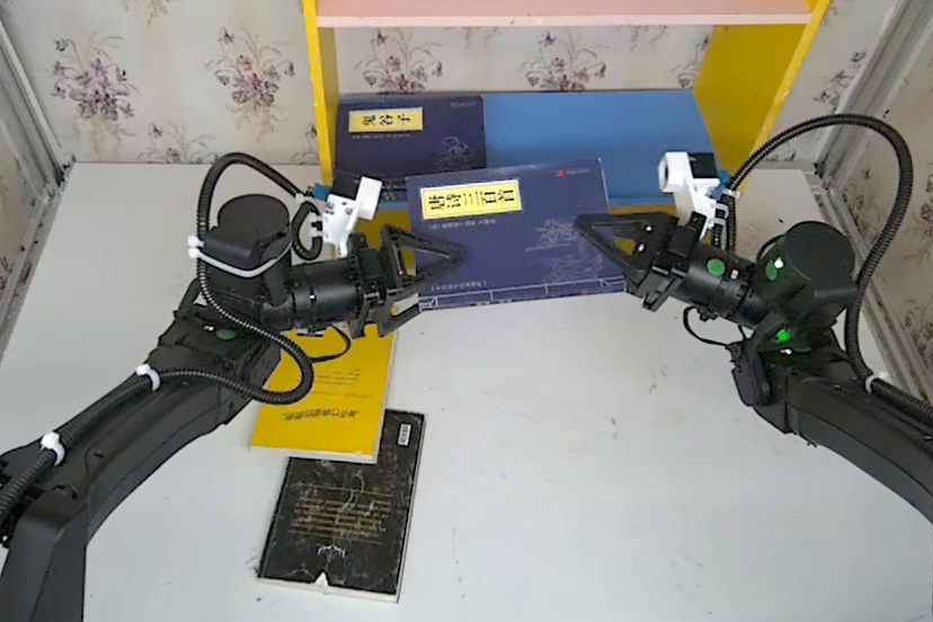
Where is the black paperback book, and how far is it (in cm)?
(338, 524), 86.6 cm
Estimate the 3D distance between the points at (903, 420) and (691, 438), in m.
0.430
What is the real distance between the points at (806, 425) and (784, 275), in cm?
11.9
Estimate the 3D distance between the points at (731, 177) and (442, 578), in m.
0.496
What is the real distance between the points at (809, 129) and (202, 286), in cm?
54.5
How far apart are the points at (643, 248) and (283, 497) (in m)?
0.467
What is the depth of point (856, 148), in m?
1.234
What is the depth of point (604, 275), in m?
0.737
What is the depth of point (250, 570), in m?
0.849
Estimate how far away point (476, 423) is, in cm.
96.7
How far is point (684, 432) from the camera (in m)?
0.970
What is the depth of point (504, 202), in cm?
76.7
